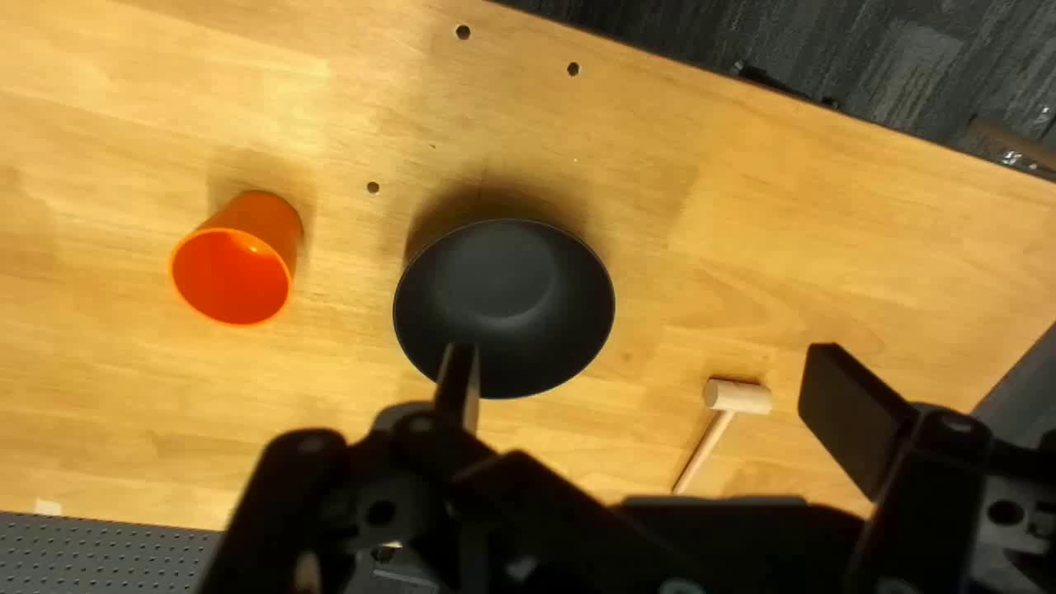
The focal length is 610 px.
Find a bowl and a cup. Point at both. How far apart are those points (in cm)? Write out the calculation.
Bowl: at (506, 302), depth: about 52.1 cm
Cup: at (236, 264), depth: about 45.2 cm
Difference across the image: about 20.1 cm
Depth difference = 52.1 - 45.2 = 6.9 cm
Distance = sqrt(difference across the image^2 + depth difference^2) = sqrt(20.1^2 + 6.9^2) = 21.3 cm
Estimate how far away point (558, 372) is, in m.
0.509
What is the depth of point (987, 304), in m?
0.581
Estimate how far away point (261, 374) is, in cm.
55.6
